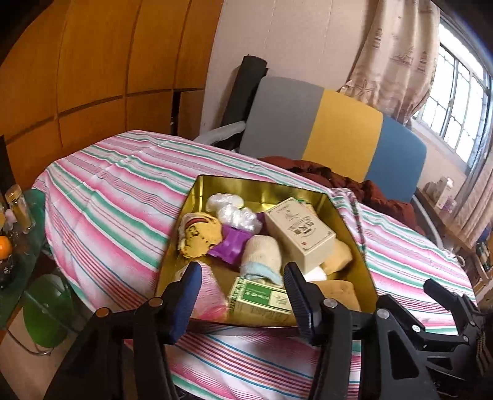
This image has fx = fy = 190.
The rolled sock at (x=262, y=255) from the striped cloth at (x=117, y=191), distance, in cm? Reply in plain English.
Between the rolled sock at (x=262, y=255) and the striped cloth at (x=117, y=191), the distance is 34 centimeters.
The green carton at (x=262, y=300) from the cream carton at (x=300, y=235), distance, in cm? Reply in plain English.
Between the green carton at (x=262, y=300) and the cream carton at (x=300, y=235), the distance is 9 centimeters.
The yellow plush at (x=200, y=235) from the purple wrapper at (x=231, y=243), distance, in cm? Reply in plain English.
Between the yellow plush at (x=200, y=235) and the purple wrapper at (x=231, y=243), the distance is 4 centimeters.
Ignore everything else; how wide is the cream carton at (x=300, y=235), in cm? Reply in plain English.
To grasp the cream carton at (x=300, y=235), the gripper must open about 7 centimeters.
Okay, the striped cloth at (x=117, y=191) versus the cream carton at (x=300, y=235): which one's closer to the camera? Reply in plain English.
Between the striped cloth at (x=117, y=191) and the cream carton at (x=300, y=235), the lens is nearest to the cream carton.
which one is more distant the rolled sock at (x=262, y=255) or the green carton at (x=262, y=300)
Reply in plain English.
When the rolled sock at (x=262, y=255) and the green carton at (x=262, y=300) are compared by camera distance, the farther is the rolled sock.
